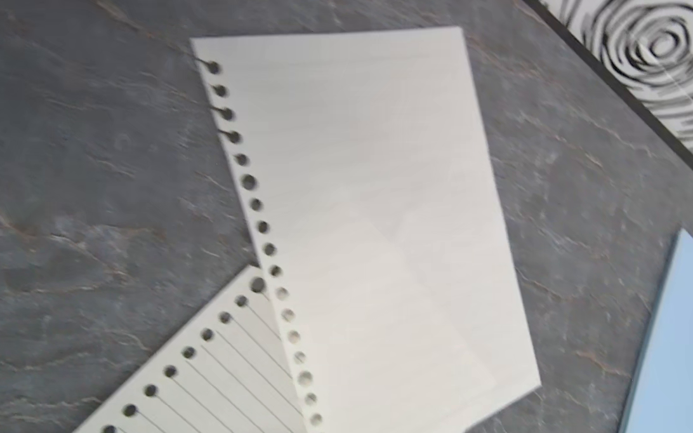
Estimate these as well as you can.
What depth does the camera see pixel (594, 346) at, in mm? Roughly 259 mm.
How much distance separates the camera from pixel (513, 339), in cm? Roughly 23.7 cm.
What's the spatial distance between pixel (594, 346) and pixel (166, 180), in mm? Roughly 266 mm.
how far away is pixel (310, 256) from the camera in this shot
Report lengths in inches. Roughly 8.0 in.
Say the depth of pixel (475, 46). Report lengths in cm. Roughly 25.9 cm.
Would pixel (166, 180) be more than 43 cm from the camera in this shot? Nope.
